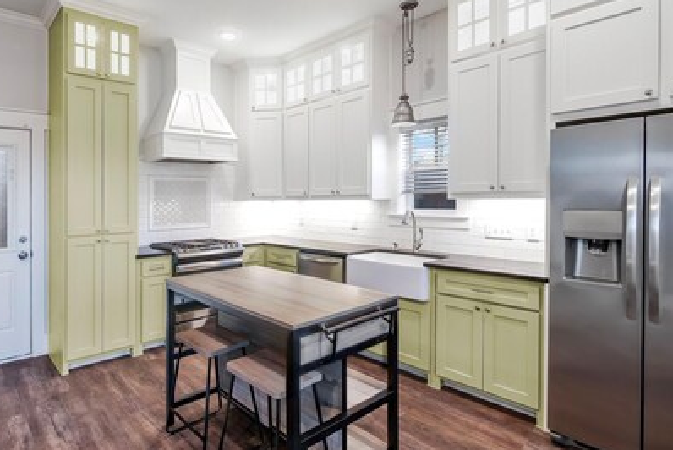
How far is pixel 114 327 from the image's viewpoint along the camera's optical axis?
344 cm

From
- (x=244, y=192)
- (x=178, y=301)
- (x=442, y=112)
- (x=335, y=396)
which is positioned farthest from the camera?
(x=244, y=192)

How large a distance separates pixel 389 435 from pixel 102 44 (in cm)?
352

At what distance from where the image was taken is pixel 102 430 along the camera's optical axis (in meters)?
2.48

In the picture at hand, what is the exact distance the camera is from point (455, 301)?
3.16 metres

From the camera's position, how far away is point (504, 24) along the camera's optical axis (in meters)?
3.00

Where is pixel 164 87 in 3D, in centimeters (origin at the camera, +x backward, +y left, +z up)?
(-413, 186, 149)

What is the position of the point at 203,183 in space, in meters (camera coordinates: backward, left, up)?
(-4.63, 1.57, 0.49)

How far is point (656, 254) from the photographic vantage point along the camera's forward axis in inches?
89.1

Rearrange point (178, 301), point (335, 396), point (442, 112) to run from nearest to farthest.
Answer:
point (335, 396) → point (178, 301) → point (442, 112)

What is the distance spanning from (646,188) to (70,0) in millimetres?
3973

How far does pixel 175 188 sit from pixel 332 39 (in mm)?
2298

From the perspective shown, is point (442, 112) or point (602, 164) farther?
point (442, 112)

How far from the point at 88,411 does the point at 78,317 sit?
2.84 feet

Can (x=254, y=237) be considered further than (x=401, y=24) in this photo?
Yes

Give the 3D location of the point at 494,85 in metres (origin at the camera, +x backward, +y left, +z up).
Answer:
(-3.07, -1.07, 1.00)

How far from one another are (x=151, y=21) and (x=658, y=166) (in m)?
3.77

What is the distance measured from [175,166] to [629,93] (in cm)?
383

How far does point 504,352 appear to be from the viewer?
296cm

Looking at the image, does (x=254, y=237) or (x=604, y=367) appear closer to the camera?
(x=604, y=367)

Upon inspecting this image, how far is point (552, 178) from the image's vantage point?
2.58 m

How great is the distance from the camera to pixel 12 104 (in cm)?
314

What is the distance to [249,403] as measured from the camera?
97.9 inches
